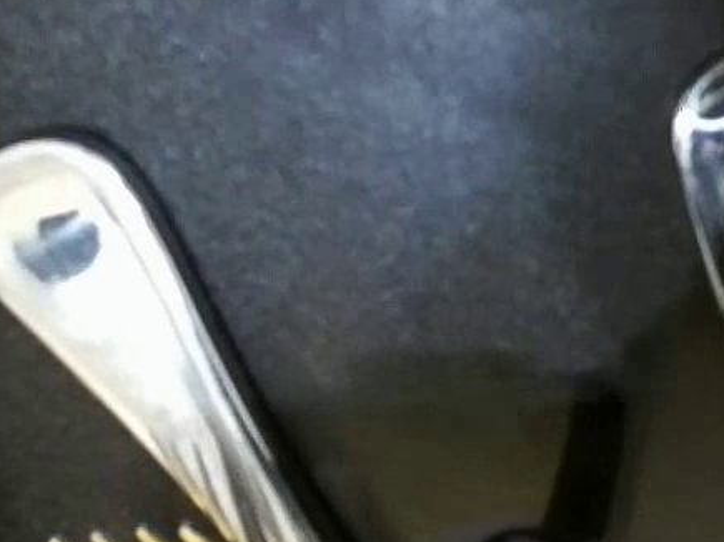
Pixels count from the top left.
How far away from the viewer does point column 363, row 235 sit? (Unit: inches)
6.2 inches or so.

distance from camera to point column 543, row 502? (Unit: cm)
Point column 543, row 502 sits about 16.4 centimeters away.

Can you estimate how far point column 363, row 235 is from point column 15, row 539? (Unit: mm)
~69 millimeters

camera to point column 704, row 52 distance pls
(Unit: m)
0.144 meters, roughly.

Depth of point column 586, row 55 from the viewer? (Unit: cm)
Point column 586, row 55 sits about 14.7 centimeters away.

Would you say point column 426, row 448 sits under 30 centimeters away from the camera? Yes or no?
Yes

